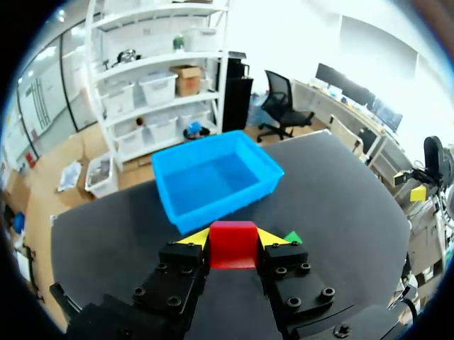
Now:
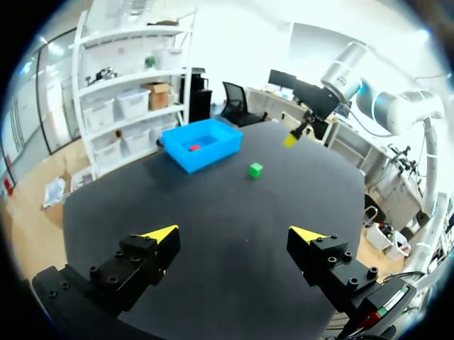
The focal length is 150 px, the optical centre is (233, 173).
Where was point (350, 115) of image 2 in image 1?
[399, 130]
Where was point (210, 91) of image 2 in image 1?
[251, 79]
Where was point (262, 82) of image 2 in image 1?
[309, 76]
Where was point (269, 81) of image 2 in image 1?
[317, 76]
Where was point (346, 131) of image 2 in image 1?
[392, 147]
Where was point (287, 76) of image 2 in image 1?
[336, 73]
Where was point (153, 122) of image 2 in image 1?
[183, 108]
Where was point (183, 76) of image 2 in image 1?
[219, 61]
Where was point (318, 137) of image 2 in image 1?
[365, 151]
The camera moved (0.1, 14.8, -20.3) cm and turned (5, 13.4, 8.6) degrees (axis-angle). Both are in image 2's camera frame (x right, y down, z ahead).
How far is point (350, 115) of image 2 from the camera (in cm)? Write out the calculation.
Same point in image 1: (399, 130)
Lens distortion: too large to triangulate
Depth ~ 203.7 cm
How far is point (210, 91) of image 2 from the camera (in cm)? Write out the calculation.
Same point in image 1: (251, 79)
Lens distortion: too large to triangulate
Depth ~ 168.3 cm
